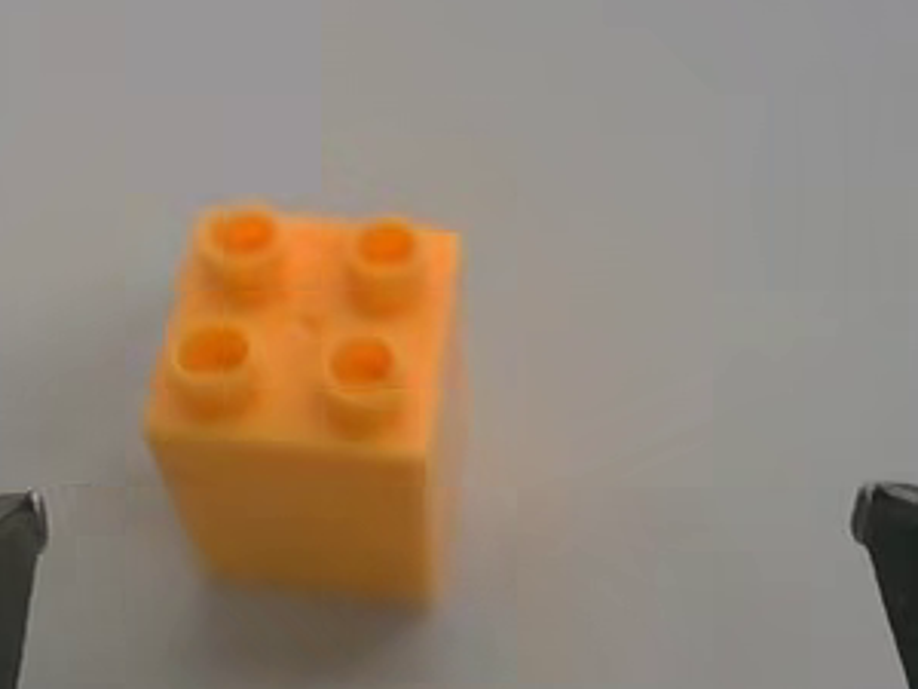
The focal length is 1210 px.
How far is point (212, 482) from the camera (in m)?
0.128
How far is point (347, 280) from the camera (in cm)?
12.6
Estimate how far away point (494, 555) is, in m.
0.145
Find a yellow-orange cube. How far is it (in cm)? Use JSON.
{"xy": [304, 399], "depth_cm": 12.1}
